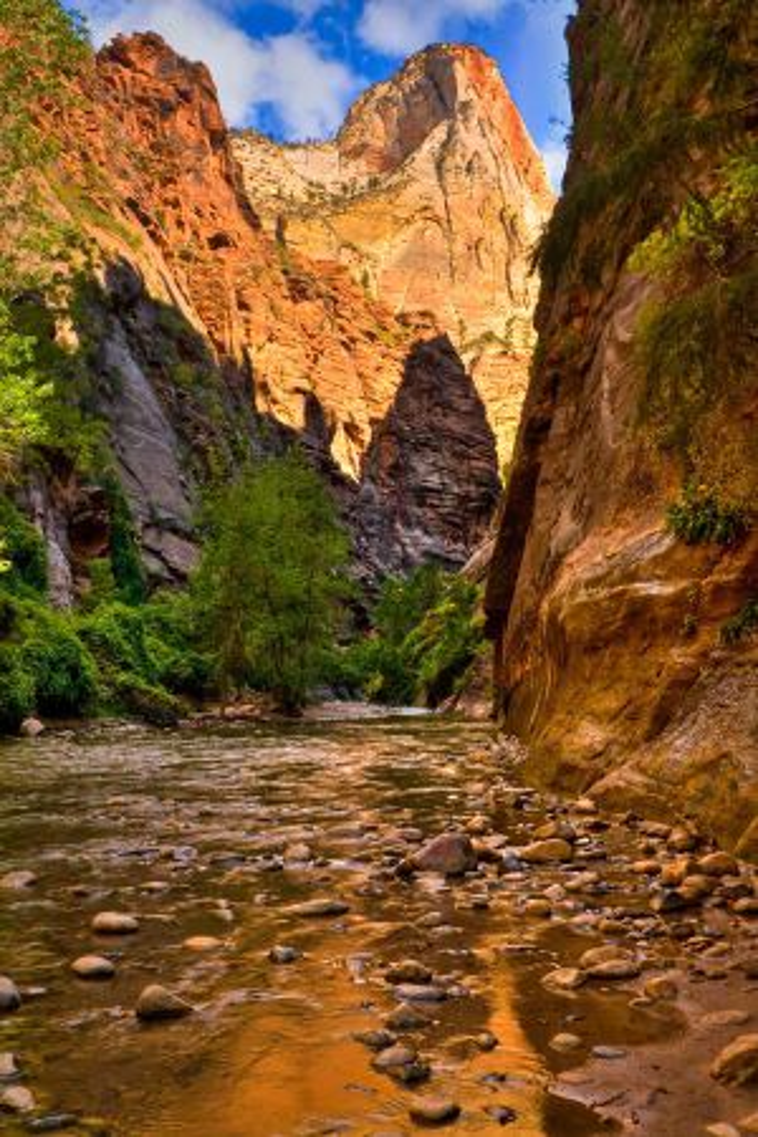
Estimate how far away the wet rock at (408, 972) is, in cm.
493.4
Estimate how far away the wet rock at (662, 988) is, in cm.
459.8
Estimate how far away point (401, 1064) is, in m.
3.850
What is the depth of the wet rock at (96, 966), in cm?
502.7
